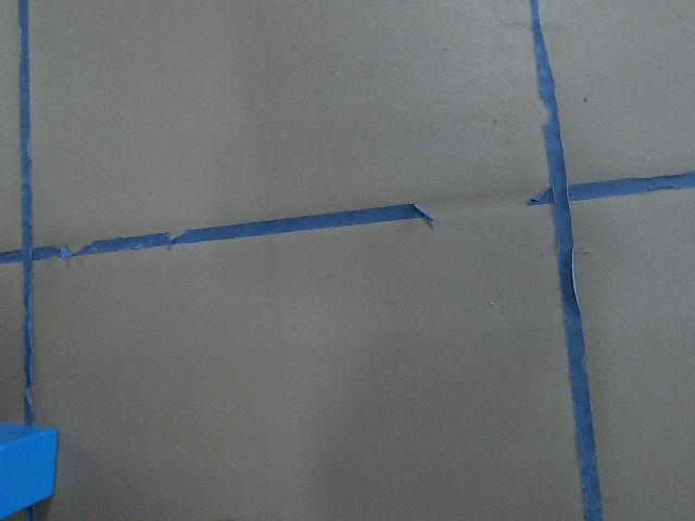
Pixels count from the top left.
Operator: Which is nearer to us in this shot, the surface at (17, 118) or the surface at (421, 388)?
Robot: The surface at (421, 388) is nearer.
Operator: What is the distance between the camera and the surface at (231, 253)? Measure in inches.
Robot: 14.1 inches, roughly.
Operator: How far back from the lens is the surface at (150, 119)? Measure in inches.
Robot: About 15.0 inches.
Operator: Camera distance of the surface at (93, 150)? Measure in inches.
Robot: The surface at (93, 150) sits about 15.4 inches away.
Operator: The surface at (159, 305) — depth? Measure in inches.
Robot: I'd estimate 14.5 inches.
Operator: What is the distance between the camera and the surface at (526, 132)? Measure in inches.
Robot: 12.6 inches.
